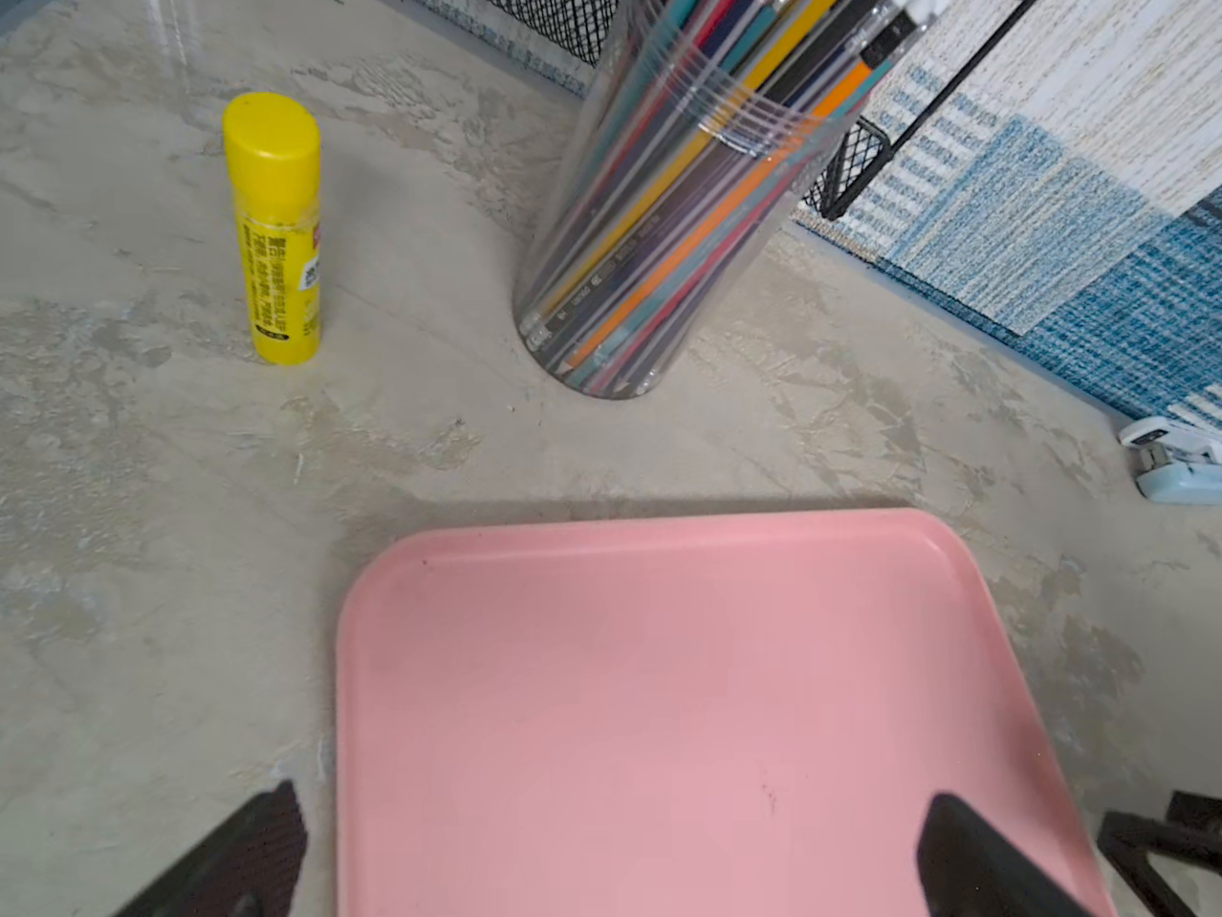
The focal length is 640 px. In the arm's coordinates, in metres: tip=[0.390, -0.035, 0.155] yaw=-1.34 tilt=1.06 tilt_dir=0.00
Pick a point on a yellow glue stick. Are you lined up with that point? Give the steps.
Yellow glue stick: pixel (274, 227)
Going straight down, the gripper lands at: (447, 853)
Error right in the picture ~ -0.085 m
Error up in the picture ~ 0.150 m
Picture right, in the arm's axes = (cos(yaw), sin(yaw)) = (cos(-1.34), sin(-1.34)) = (0.229, -0.973)
Picture up, in the arm's axes = (-sin(yaw), cos(yaw)) = (0.973, 0.229)
Move = error right * picture right + error up * picture up = -0.085 * (0.229, -0.973) + 0.150 * (0.973, 0.229) = (0.126, 0.117) m
New position = tip + move = (0.390, -0.035) + (0.126, 0.117) = (0.516, 0.082) m
Length of the move = sqrt(0.126**2 + 0.117**2) = 0.172 m
Lined up (within 0.02 m)? 0.172 >= 0.02, so no
